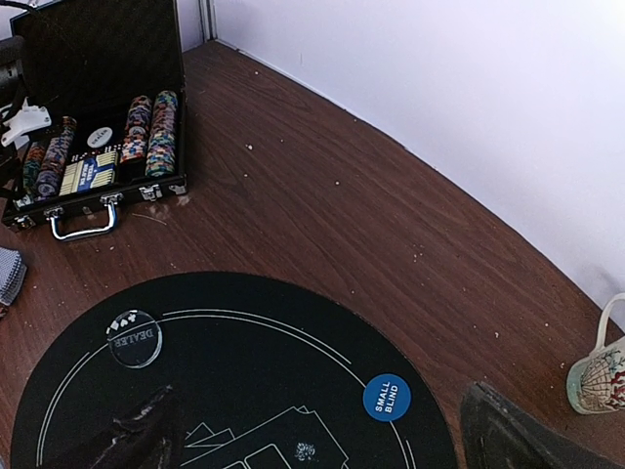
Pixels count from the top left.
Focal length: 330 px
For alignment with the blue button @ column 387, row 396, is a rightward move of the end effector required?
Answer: yes
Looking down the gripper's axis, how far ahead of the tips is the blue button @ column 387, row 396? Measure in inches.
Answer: 5.6 inches
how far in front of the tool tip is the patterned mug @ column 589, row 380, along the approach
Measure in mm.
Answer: 112 millimeters
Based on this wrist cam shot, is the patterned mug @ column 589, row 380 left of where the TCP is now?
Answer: no
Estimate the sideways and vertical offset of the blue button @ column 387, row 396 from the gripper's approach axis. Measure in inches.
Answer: right 2.6 inches, down 7.0 inches
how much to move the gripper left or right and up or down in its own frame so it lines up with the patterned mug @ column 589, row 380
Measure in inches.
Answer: right 12.2 inches, down 6.9 inches
